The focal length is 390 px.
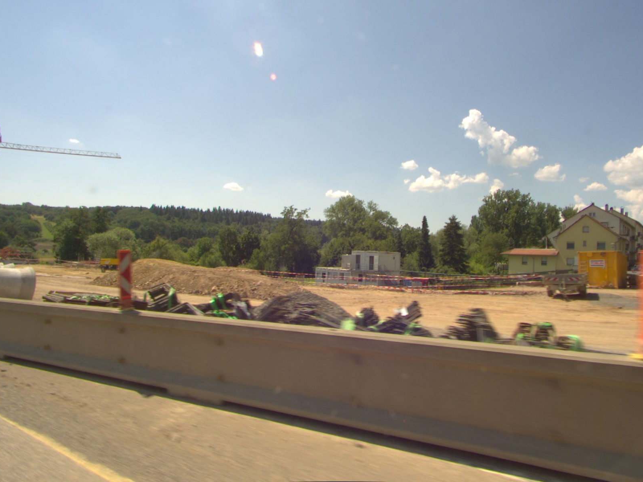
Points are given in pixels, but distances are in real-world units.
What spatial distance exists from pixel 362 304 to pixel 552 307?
26.8 ft

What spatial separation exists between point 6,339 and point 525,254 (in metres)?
79.0

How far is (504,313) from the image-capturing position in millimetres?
15368

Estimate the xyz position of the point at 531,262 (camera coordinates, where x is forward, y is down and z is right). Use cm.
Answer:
(7249, 392, 3935)

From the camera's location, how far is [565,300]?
18.9 metres

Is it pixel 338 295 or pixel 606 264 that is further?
pixel 606 264

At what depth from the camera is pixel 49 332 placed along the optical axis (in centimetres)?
539

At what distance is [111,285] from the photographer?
25791mm

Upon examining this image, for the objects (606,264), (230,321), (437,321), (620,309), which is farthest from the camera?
(606,264)

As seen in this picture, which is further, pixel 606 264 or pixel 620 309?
pixel 606 264

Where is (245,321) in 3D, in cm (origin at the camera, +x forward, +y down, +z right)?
(796, 156, -152)

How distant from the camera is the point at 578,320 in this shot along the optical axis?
1382 cm

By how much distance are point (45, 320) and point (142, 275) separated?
2234 cm

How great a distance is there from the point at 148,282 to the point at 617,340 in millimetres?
23705

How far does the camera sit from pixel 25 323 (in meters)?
5.66

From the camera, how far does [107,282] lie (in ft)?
88.5

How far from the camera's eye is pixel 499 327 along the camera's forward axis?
39.1ft

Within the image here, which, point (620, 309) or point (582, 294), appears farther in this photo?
point (582, 294)

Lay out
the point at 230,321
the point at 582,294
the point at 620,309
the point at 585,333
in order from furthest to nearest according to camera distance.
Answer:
1. the point at 582,294
2. the point at 620,309
3. the point at 585,333
4. the point at 230,321

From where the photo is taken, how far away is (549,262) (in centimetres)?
7022

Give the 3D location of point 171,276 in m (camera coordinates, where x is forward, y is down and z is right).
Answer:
(24.54, 2.09, -9.19)

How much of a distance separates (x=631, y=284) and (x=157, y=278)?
3366cm

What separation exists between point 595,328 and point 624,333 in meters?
1.24
